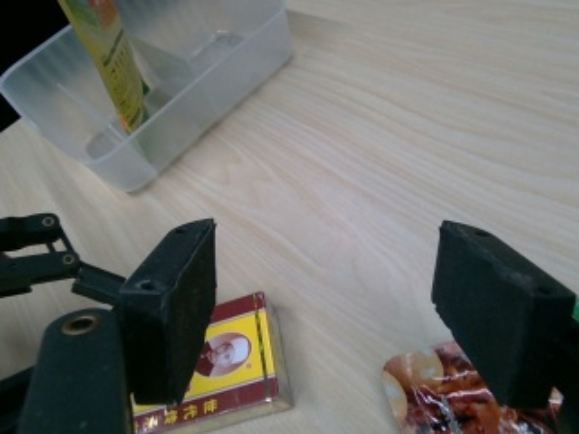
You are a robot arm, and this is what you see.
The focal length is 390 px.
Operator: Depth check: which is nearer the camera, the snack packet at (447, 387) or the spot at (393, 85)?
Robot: snack packet at (447, 387)
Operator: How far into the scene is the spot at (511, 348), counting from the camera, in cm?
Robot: 7.3
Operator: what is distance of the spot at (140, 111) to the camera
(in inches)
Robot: 13.0
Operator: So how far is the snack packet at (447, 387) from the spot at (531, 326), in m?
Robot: 0.128
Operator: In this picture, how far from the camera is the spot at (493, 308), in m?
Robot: 0.078
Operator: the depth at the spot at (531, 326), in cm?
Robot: 6.9
